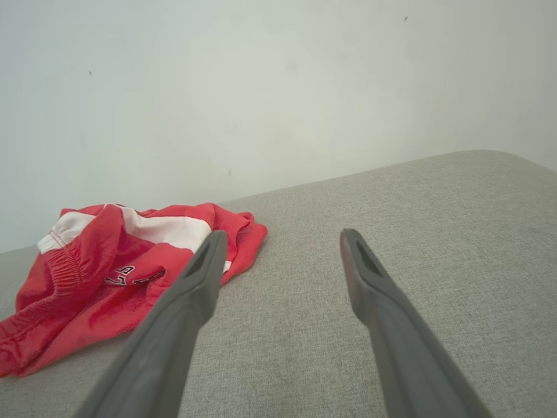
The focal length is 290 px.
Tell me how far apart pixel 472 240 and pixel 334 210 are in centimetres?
15.1

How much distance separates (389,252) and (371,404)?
136 millimetres

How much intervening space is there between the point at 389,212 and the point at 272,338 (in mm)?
194

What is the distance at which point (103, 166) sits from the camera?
0.637 m

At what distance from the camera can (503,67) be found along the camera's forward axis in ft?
1.723

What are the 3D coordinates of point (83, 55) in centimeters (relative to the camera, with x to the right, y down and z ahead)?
(-35.5, -28.1, 54.9)

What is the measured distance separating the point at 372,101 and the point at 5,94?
2.379ft

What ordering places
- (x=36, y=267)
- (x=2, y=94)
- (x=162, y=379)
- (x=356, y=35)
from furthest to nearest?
(x=2, y=94) → (x=356, y=35) → (x=36, y=267) → (x=162, y=379)

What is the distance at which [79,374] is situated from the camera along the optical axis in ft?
0.730

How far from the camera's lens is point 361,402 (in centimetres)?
15.6

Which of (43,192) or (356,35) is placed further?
(43,192)

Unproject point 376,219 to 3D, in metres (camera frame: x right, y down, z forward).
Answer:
(0.111, 0.012, 0.311)

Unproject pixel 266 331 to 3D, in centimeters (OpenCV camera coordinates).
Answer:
(-0.9, 9.5, 21.4)

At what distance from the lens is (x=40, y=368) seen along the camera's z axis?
0.762 feet

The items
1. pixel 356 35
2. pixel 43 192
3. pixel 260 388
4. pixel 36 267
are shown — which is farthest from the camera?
pixel 43 192

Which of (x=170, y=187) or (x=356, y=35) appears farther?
(x=170, y=187)

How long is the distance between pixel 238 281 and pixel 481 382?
0.202 metres

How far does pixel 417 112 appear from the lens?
570 mm

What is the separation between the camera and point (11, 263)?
0.453m

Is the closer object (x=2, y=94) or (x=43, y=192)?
(x=2, y=94)

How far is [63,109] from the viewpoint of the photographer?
590 millimetres

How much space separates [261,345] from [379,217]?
0.189 m

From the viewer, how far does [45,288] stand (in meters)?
0.239
